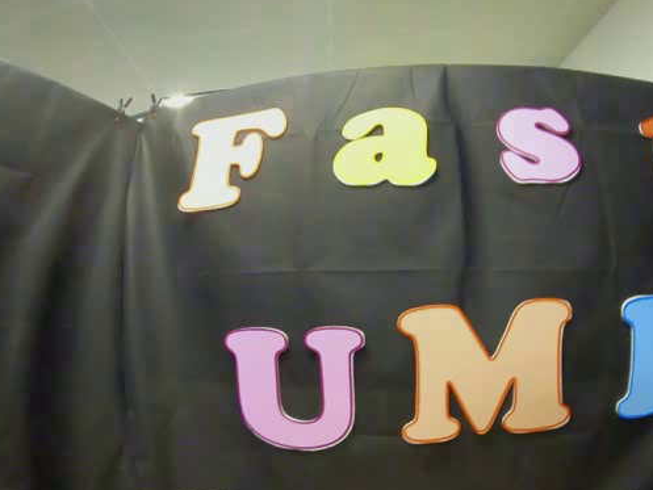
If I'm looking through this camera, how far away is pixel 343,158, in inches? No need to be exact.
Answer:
I'd say 35 inches.
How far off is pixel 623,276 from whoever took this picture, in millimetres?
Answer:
Its depth is about 697 millimetres.
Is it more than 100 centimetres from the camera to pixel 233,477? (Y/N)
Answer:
N
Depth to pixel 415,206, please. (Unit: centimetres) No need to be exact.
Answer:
That's 83 centimetres.
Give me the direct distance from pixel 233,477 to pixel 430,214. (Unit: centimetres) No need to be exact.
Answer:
Looks like 75 centimetres.
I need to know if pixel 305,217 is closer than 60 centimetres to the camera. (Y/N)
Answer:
N
